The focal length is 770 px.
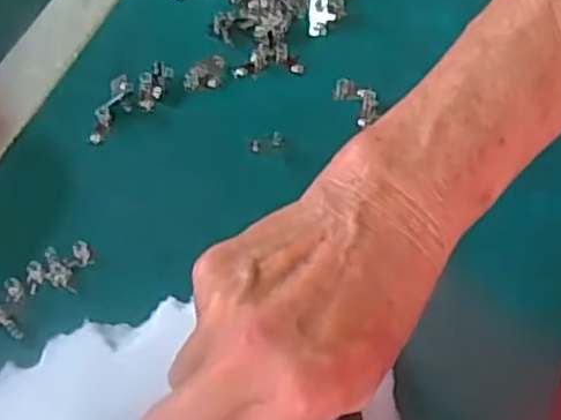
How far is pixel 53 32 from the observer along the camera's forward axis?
45.3 cm

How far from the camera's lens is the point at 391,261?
0.884 feet

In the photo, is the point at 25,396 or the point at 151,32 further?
the point at 151,32

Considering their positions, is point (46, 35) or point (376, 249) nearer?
point (376, 249)

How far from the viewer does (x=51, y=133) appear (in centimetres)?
42.2

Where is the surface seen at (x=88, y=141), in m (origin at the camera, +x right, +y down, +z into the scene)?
(-0.104, -0.037, 0.418)

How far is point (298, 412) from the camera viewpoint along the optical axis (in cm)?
24.1

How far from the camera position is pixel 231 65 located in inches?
17.35

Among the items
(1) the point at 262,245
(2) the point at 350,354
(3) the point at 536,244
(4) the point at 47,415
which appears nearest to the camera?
(2) the point at 350,354

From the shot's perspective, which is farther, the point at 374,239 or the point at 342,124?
the point at 342,124

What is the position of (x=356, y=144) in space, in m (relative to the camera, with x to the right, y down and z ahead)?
(0.028, -0.025, 0.288)

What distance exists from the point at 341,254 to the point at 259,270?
0.029m

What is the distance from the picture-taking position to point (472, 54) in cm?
29.2

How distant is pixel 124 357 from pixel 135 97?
0.510ft

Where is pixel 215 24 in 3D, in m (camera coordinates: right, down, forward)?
(-0.038, -0.109, 0.451)

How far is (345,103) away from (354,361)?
205 mm

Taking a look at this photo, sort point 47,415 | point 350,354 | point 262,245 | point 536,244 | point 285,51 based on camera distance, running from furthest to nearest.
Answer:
point 285,51 > point 536,244 > point 47,415 > point 262,245 > point 350,354

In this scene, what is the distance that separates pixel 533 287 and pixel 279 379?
208 mm

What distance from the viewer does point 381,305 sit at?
0.863ft

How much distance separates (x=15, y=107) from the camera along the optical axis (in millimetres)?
425

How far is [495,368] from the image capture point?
405mm

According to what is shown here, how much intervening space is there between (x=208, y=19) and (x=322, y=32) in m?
0.068
